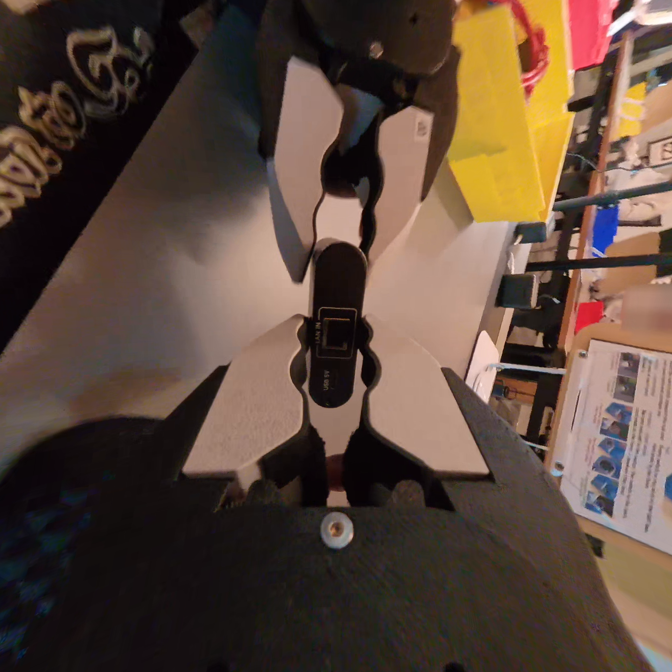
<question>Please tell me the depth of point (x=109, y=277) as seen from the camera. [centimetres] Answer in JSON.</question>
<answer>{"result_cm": 15.7}</answer>
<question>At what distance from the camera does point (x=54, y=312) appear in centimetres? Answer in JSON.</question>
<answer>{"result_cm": 14.3}</answer>
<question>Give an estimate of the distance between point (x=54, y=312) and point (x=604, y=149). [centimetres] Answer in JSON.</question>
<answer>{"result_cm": 272.7}</answer>
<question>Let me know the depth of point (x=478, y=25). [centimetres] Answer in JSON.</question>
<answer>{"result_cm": 25.0}</answer>
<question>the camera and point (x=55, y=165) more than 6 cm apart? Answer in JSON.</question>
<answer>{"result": true}</answer>
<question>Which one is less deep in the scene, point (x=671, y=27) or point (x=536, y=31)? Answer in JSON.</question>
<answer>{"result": "point (x=536, y=31)"}</answer>
